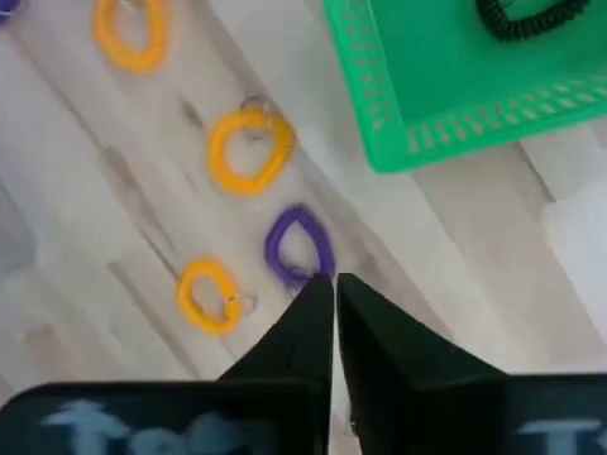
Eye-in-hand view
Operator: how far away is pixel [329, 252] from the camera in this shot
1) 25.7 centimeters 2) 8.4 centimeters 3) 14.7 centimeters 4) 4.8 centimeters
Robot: 1
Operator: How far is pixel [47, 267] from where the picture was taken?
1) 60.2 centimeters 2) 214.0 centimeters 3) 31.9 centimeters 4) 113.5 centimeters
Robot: 3
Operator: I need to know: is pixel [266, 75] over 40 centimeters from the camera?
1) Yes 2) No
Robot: 2
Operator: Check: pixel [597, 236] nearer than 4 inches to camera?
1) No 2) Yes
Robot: 1
